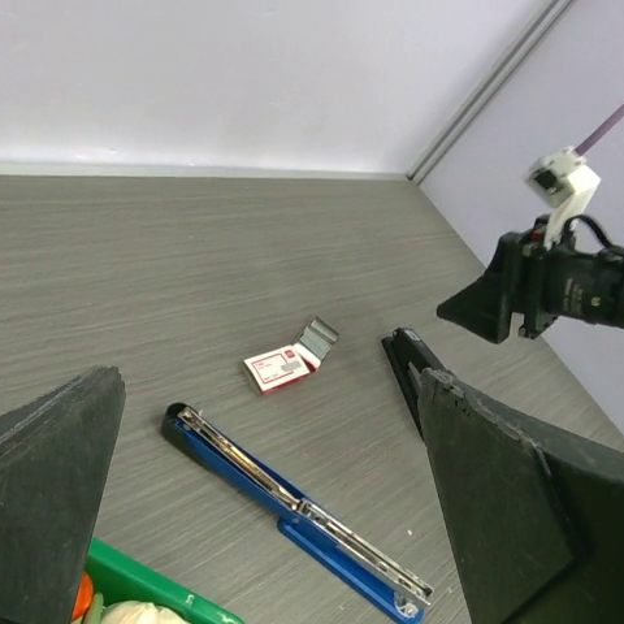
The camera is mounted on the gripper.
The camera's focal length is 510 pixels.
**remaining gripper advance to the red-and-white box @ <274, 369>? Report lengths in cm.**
21.7 centimetres

